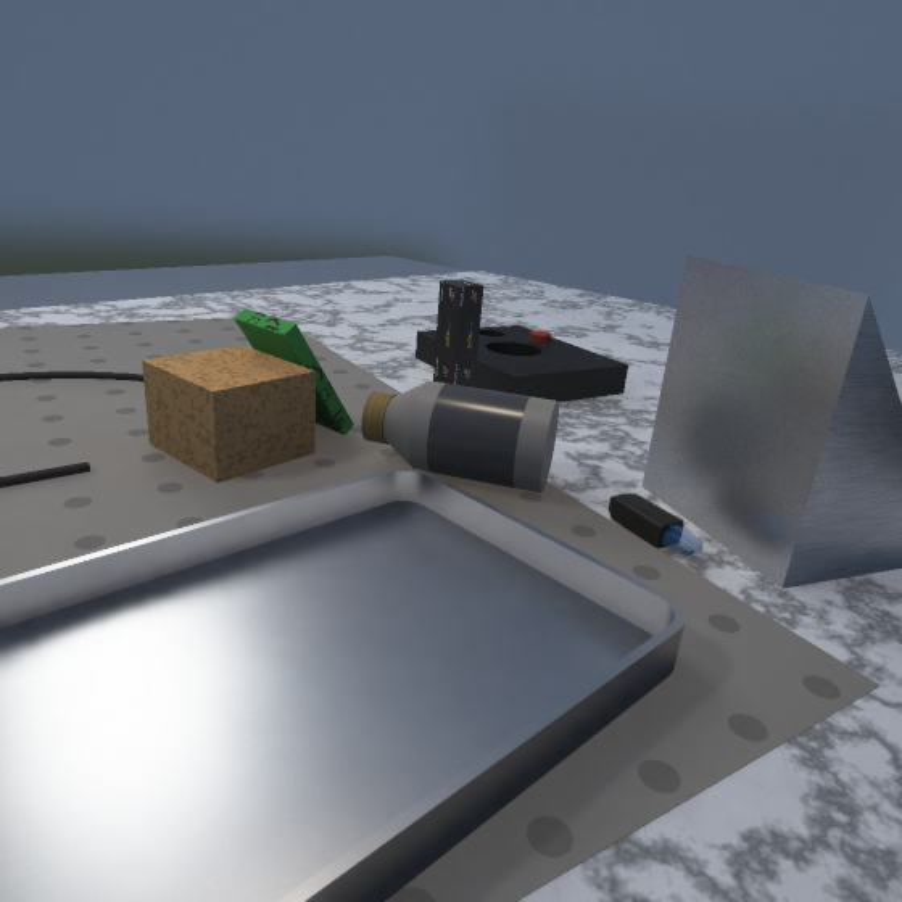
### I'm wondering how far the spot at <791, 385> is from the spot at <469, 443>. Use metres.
0.16 m

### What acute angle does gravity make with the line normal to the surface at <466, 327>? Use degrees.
90°

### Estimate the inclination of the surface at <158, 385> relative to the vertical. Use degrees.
0°

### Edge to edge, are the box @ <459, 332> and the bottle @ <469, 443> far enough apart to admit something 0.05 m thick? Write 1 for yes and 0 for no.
1

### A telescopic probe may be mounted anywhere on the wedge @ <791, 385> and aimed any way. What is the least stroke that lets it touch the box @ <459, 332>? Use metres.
0.15 m

